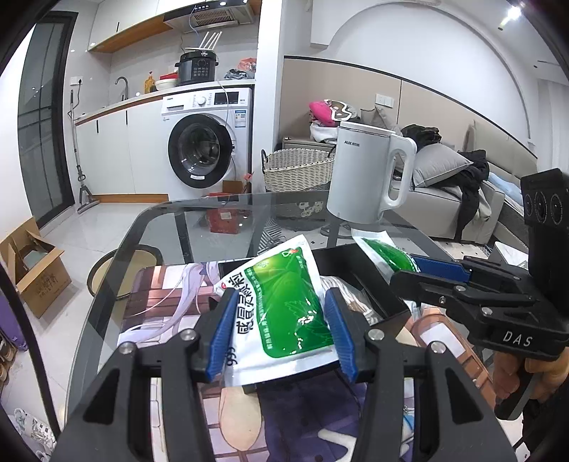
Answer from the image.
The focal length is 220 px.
Input: If you stretched a string from the point at (146, 271) straight to the point at (182, 306), how long would it be?
Output: 10.7 cm
Input: Range to the point at (146, 271)?
Output: 30.2 cm
Input: Compared with the point at (360, 322), is the point at (161, 258) closer to the camera?
Output: no
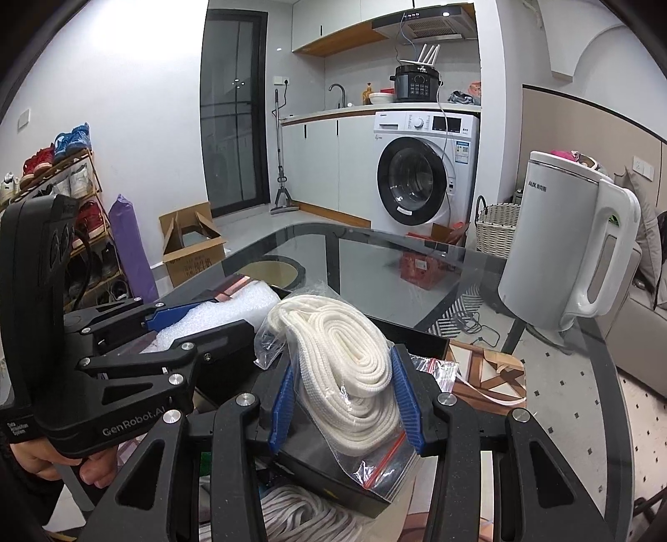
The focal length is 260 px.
Input: If you stretched a string from the point at (418, 101) straight to the point at (412, 495), how long would it be?
Output: 159.3 cm
Input: Range to the point at (418, 101)?
Output: 111.1 cm
Input: Compared with the point at (412, 495), is the point at (238, 242) closer to the camera?
Output: no
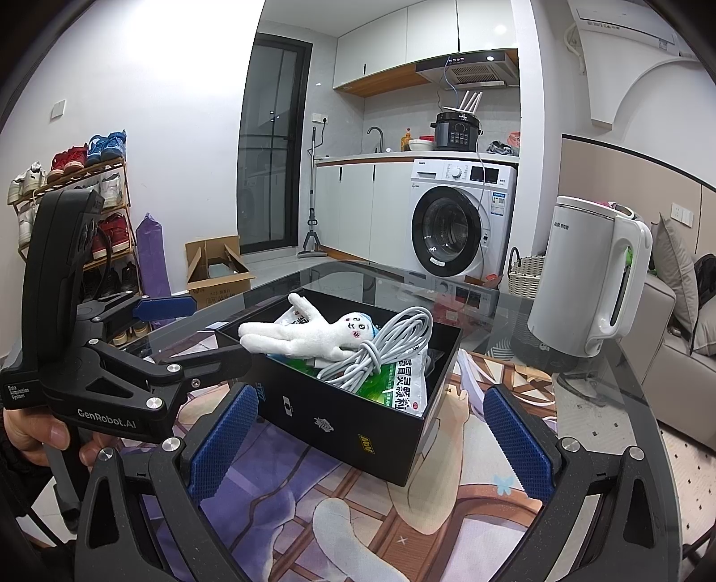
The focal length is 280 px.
Input: If you stretched a string from the point at (501, 380) straight to the point at (247, 130), how long would it be?
Output: 245.6 cm
Input: Range to the point at (199, 305)?
Output: 113.3 cm
Input: Compared with the point at (501, 380), is the point at (296, 155) closer to the camera?
Output: no
